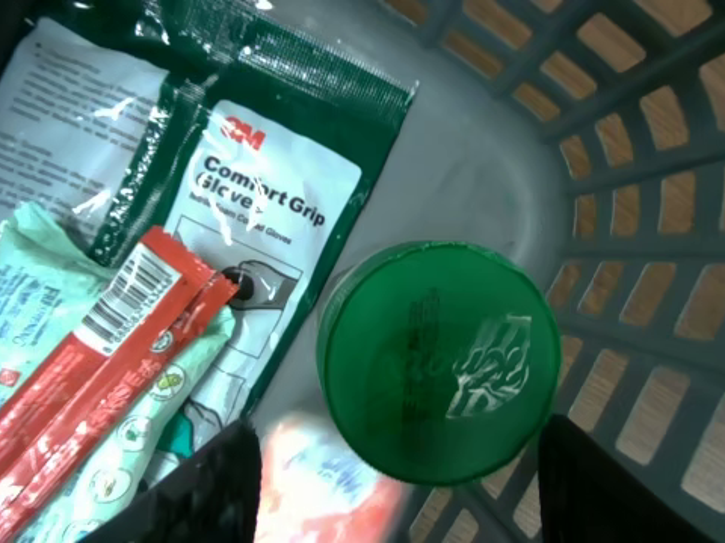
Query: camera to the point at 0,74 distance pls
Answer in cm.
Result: 18.4
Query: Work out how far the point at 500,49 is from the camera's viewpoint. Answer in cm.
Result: 17.1
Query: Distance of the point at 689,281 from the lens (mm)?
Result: 132
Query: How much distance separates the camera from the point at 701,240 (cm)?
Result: 13.3
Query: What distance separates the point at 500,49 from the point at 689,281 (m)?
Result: 0.101
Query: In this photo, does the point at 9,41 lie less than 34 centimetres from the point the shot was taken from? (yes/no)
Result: Yes
